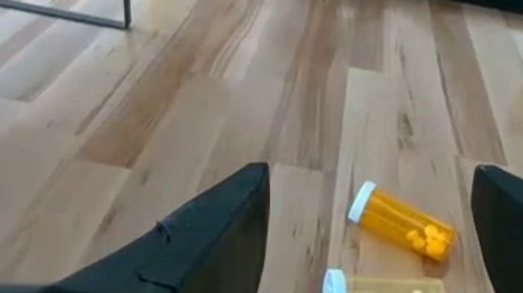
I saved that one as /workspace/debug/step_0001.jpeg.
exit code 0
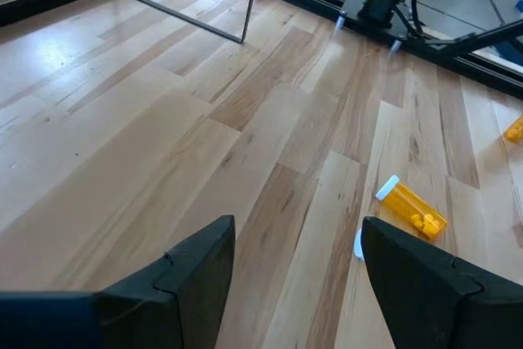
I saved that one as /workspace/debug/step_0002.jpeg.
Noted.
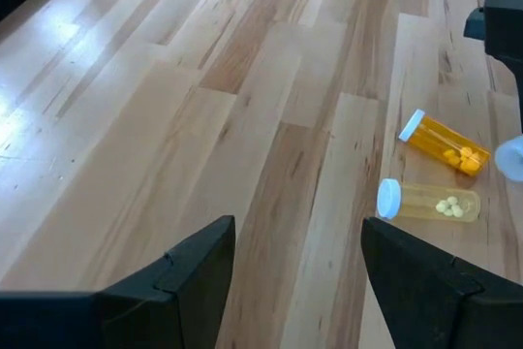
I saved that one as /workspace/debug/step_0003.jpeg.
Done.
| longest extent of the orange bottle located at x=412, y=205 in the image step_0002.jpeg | 64 millimeters |
